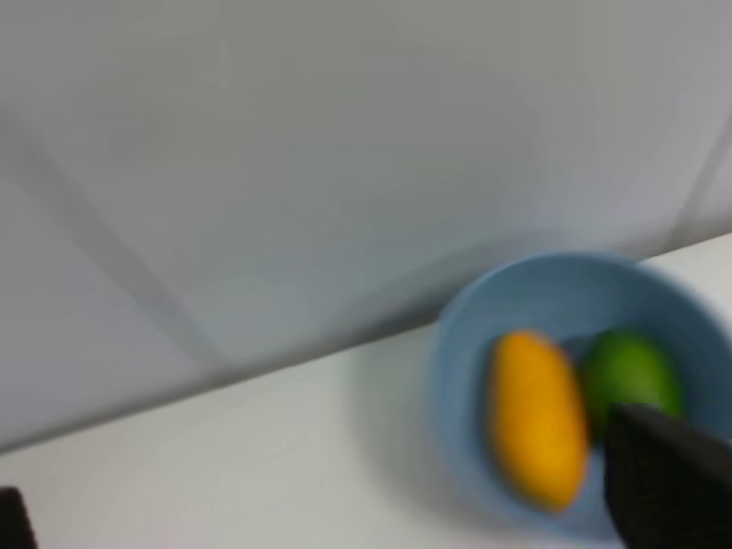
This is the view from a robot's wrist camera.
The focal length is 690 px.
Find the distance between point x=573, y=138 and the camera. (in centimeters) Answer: Roughly 42.8 cm
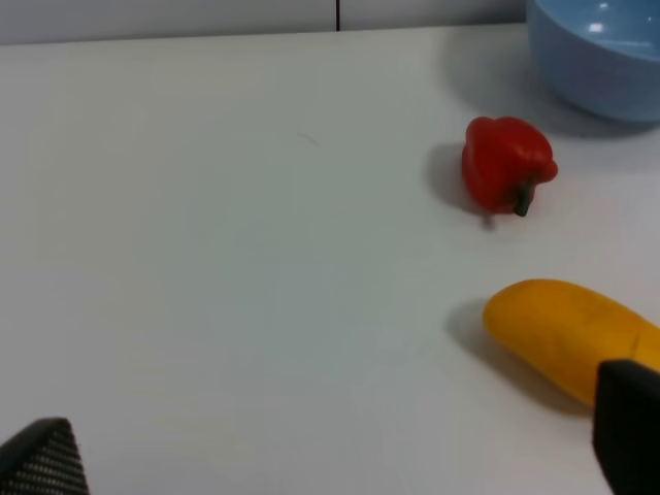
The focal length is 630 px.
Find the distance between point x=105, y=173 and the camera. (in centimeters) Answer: Roughly 52.6 cm
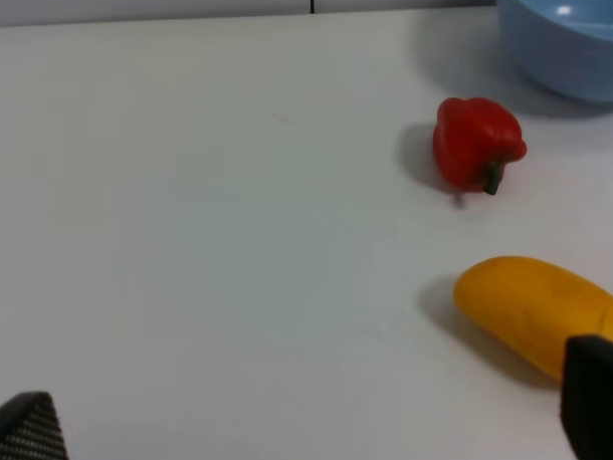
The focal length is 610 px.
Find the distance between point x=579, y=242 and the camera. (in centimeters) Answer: Roughly 46.7 cm
